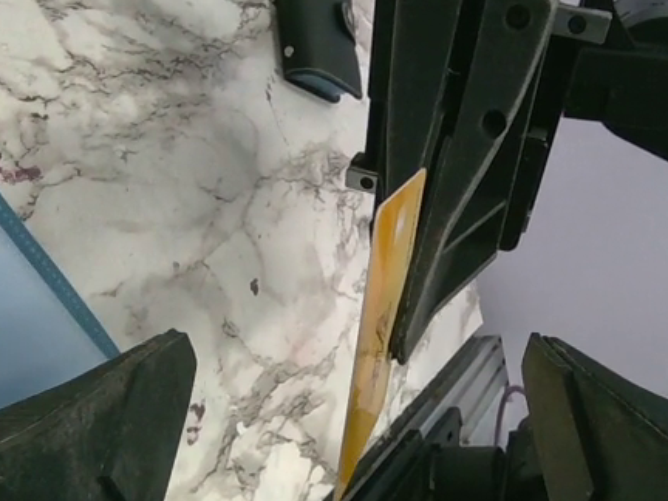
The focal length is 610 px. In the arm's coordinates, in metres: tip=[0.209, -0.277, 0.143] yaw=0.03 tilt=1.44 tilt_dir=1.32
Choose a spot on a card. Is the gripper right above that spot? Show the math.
Card: pixel (382, 314)
Where the gripper would land: (3, 393)
Offset right in the picture: about 0.027 m
Offset up in the picture: about 0.018 m
Picture right, in the arm's axes = (cos(yaw), sin(yaw)) = (cos(0.03), sin(0.03)) = (1.000, 0.030)
Picture up, in the arm's axes = (-sin(yaw), cos(yaw)) = (-0.030, 1.000)
Move = offset right * picture right + offset up * picture up = 0.027 * (1.000, 0.030) + 0.018 * (-0.030, 1.000) = (0.026, 0.019) m
Goal = tip + move = (0.209, -0.277) + (0.026, 0.019) = (0.235, -0.258) m
Distance to move = sqrt(0.026^2 + 0.019^2) = 0.032 m
Lined up (within 0.02 m)? 0.032 >= 0.02, so no
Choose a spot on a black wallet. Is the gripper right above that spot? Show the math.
Black wallet: pixel (313, 8)
Where the gripper would land: (3, 393)
Offset right in the picture: about 0.124 m
Offset up in the picture: about 0.272 m
Picture right, in the arm's axes = (cos(yaw), sin(yaw)) = (cos(0.03), sin(0.03)) = (1.000, 0.030)
Picture up, in the arm's axes = (-sin(yaw), cos(yaw)) = (-0.030, 1.000)
Move = offset right * picture right + offset up * picture up = 0.124 * (1.000, 0.030) + 0.272 * (-0.030, 1.000) = (0.116, 0.276) m
Goal = tip + move = (0.209, -0.277) + (0.116, 0.276) = (0.325, -0.001) m
Distance to move = sqrt(0.116^2 + 0.276^2) = 0.299 m
Lined up (within 0.02 m)? 0.299 >= 0.02, so no
